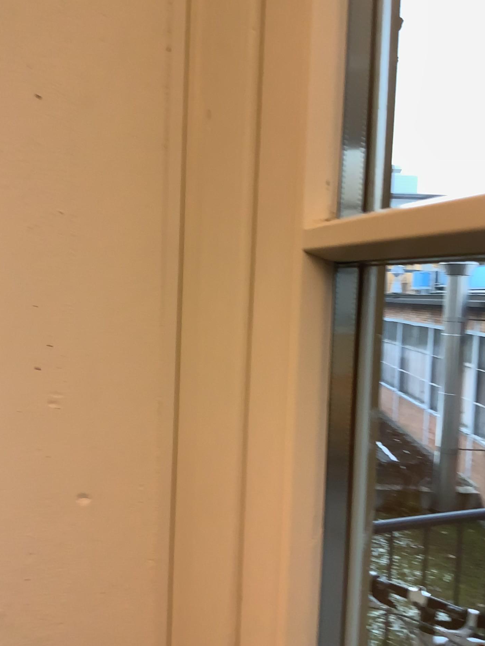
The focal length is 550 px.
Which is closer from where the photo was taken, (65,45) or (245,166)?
(245,166)

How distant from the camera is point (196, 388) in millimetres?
577

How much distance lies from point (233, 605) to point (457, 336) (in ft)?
1.62

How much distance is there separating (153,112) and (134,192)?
9 cm

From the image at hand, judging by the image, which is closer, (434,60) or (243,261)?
(243,261)

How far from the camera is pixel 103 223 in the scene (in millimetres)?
587

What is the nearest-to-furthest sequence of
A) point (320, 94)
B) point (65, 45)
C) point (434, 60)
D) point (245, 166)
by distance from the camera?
point (320, 94) < point (245, 166) < point (65, 45) < point (434, 60)

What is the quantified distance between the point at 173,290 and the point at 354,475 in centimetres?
29

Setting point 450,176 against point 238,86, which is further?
point 450,176

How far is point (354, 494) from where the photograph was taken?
440 millimetres

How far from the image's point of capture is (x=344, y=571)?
437 millimetres

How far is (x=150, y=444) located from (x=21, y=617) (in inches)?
8.6

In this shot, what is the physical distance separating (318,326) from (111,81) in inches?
14.5

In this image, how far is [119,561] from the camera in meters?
0.62

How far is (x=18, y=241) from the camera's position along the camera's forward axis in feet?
1.82

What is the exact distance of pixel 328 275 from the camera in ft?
1.32

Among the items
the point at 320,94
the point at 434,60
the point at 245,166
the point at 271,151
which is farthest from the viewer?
the point at 434,60

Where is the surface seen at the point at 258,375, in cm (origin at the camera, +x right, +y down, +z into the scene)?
(1, 4, 46)

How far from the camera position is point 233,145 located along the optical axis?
19.8 inches

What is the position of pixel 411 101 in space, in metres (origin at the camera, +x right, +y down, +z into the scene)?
(0.23, -0.30, 0.74)

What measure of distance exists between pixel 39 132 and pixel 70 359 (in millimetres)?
235

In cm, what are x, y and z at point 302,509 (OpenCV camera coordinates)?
(4, 14, 41)

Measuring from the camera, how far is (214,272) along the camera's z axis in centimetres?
54
